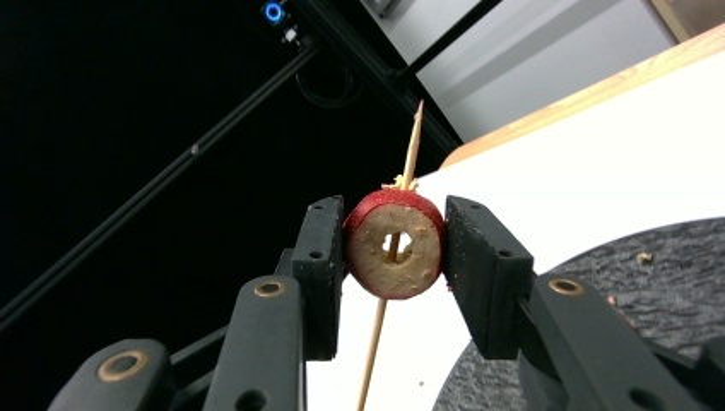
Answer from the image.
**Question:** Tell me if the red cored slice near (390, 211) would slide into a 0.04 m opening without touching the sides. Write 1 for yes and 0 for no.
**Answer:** 1

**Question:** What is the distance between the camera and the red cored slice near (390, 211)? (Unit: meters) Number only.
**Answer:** 0.098

